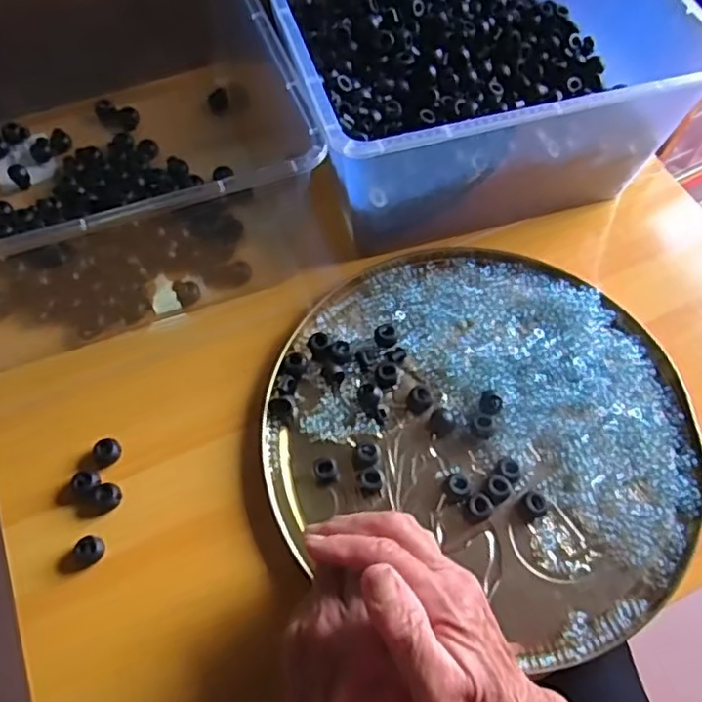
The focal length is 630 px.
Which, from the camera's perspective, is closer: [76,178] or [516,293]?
[516,293]

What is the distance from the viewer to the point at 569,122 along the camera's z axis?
1.523ft

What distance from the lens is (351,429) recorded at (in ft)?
1.445

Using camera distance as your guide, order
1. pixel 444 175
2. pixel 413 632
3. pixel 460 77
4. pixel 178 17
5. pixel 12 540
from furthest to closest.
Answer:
1. pixel 178 17
2. pixel 460 77
3. pixel 444 175
4. pixel 12 540
5. pixel 413 632

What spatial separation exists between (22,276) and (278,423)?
0.739ft

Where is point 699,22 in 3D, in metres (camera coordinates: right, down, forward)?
(0.256, -0.241, 0.448)

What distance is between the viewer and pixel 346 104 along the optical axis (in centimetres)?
49.4

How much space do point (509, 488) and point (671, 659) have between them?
2.061 ft

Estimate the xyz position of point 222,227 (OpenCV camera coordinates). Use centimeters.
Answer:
(-10.5, -10.2, 51.7)

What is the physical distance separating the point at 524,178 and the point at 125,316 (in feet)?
1.056

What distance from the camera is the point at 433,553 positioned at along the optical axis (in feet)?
1.093

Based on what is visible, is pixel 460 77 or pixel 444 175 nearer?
pixel 444 175

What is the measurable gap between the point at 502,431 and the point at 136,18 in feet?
2.298

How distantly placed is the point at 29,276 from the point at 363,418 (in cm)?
27.3

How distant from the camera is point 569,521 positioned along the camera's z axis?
414mm

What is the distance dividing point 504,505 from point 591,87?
0.363 meters

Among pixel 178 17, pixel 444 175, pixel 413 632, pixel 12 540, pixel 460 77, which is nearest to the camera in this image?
pixel 413 632

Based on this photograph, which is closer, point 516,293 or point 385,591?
point 385,591

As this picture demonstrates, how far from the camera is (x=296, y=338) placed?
0.469 m

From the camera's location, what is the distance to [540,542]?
1.344 feet

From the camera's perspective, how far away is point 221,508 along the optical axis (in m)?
0.420

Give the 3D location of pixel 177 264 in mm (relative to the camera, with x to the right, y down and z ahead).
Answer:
(-136, -68, 496)

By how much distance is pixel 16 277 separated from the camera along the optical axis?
48.0 centimetres
